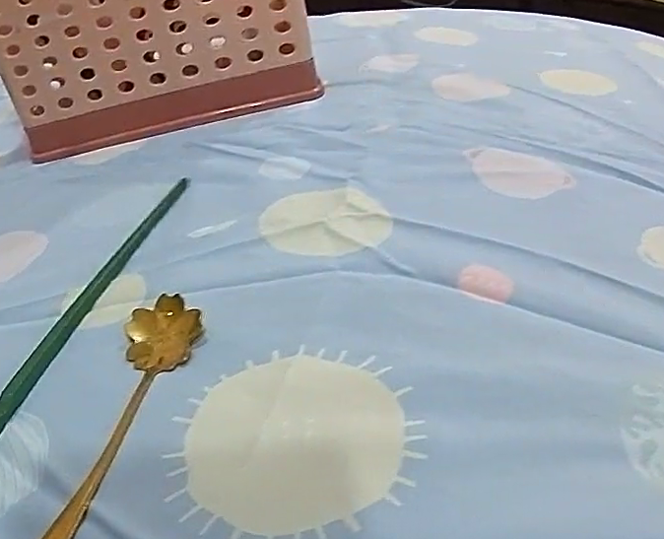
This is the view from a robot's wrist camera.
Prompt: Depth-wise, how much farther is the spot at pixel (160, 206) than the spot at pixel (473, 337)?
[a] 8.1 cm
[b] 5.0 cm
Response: a

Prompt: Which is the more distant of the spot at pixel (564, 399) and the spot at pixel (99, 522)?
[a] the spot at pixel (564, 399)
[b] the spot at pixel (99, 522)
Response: a

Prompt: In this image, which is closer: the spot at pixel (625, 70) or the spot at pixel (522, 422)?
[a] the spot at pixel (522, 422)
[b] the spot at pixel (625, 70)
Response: a

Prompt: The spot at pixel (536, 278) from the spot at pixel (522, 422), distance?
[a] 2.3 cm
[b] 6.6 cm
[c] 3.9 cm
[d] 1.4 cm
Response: b

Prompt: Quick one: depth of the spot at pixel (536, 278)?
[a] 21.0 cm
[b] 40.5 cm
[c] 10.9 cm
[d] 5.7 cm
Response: a

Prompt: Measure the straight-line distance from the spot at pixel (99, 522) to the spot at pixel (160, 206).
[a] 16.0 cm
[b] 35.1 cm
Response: a

